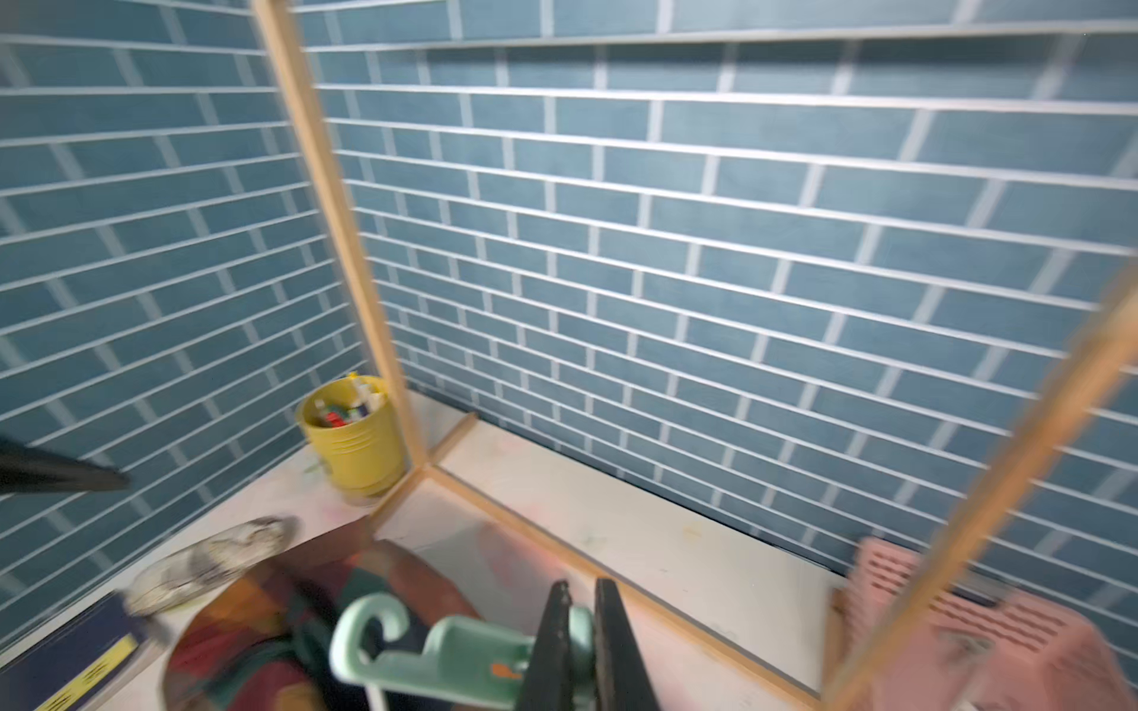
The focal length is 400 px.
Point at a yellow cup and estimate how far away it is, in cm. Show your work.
Pixel: (361, 448)
Endpoints: (334, 381), (372, 497)
Size in pixels = sqrt((372 - 334)^2 + (497 - 381)^2) = 122 px
Actual size ≈ 17.5 cm
Depth = focal length * actual size / size in pixels = 400 * 17.5 / 122 = 57.4 cm
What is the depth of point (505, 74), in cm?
45.8
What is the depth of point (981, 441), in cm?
39.5
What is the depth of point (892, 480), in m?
0.45
